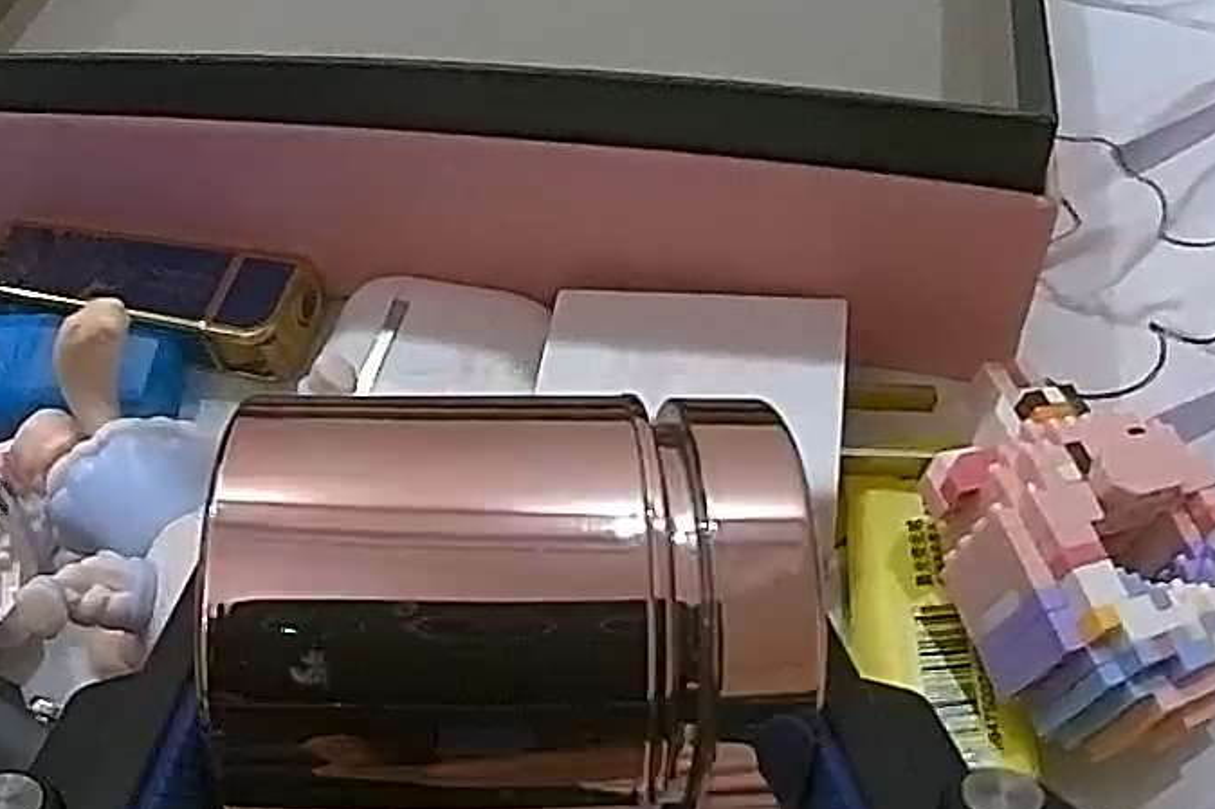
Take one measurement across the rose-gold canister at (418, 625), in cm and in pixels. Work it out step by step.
True size ≈ 5.2 cm
Endpoints: (200, 624), (824, 627)
Size in pixels = √((824 - 200)² + (627 - 624)²) = 624 px
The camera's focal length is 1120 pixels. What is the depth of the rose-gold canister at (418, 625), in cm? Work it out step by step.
Distance from the camera = focal length × true size / size in pixels = 1120 × 5.2 / 624 = 9.3 cm
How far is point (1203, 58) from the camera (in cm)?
21.9
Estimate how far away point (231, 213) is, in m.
0.212
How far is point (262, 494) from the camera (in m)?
0.093
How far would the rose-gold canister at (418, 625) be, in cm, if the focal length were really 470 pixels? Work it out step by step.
Distance from the camera = focal length × true size / size in pixels = 470 × 5.2 / 624 = 3.9 cm
